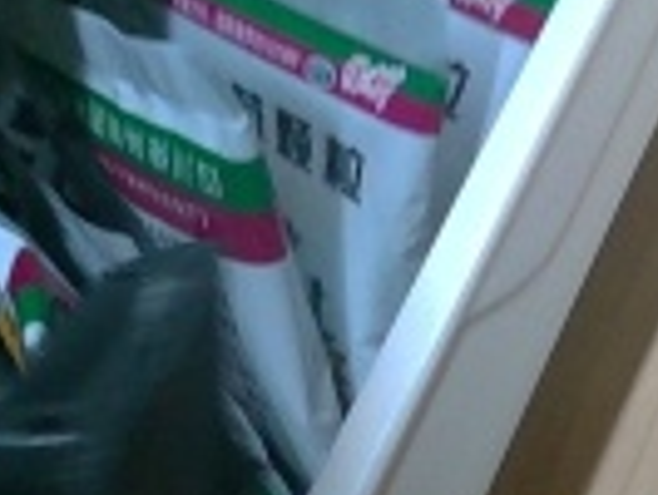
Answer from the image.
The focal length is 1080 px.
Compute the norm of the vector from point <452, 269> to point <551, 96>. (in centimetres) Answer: 2 centimetres
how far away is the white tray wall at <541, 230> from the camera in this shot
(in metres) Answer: 0.11 metres
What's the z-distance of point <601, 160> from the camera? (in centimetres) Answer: 12 centimetres
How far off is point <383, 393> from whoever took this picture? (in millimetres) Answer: 103 millimetres
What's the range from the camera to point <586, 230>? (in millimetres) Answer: 118 millimetres
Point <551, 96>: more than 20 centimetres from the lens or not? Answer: No
